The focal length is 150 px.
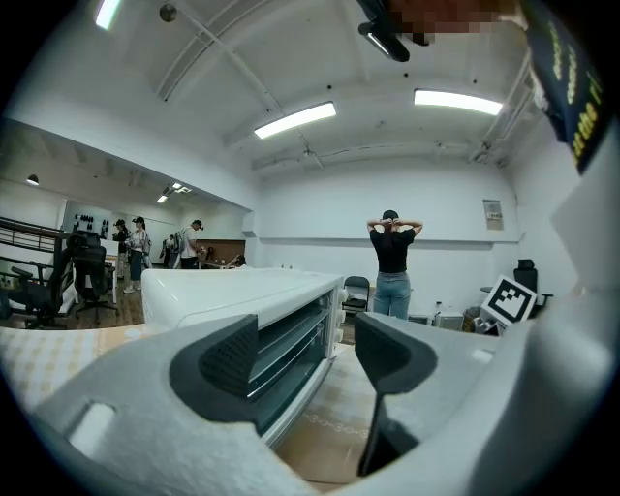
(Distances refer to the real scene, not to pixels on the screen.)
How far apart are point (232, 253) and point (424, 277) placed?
4661 millimetres

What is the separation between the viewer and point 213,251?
440.2 cm

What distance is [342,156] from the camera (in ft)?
8.95

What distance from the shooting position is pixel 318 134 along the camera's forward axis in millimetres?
2395

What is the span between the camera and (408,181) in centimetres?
233.0

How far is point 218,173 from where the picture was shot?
2.57 metres

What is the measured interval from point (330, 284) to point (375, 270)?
2.50 metres

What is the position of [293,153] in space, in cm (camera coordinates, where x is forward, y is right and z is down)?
(289.3, -36.3, -201.0)

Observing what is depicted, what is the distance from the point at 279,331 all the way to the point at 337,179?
10.315 ft

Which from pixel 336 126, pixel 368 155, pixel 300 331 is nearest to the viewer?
pixel 300 331

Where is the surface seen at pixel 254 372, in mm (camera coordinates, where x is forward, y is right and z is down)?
(133, -65, 149)

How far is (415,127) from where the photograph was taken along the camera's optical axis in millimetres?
1821

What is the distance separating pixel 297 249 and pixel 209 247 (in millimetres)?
3471

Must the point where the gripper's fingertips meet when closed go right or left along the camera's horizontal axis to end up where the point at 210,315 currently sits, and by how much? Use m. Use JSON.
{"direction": "left", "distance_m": 0.084}

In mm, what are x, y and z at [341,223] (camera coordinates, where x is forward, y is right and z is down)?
(2794, 620, -426)

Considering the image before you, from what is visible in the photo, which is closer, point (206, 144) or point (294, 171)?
point (206, 144)

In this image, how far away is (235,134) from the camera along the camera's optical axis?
7.918 feet

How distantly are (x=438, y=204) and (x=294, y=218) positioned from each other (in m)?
2.88

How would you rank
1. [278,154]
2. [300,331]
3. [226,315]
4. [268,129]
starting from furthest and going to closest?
[278,154] → [268,129] → [300,331] → [226,315]

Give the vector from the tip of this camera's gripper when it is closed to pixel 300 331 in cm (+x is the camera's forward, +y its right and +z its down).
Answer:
(13.8, -2.4, 10.8)

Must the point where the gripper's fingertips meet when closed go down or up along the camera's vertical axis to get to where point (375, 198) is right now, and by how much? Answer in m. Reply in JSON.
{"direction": "up", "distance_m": 0.946}

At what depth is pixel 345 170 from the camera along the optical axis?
285.2 cm

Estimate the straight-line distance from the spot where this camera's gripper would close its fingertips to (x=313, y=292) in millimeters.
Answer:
133

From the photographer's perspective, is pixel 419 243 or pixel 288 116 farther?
pixel 419 243

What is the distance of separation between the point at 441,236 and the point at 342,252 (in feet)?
6.04

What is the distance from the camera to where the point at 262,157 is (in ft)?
10.46

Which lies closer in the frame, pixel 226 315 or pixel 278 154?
pixel 226 315
